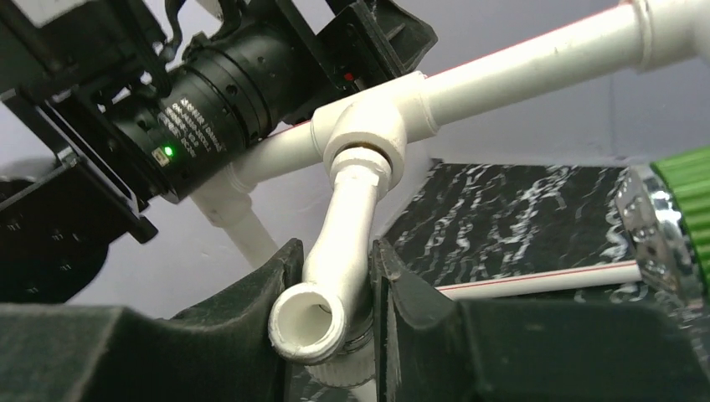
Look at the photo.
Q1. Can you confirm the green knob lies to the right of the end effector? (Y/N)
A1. Y

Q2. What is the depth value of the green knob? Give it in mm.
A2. 82 mm, roughly.

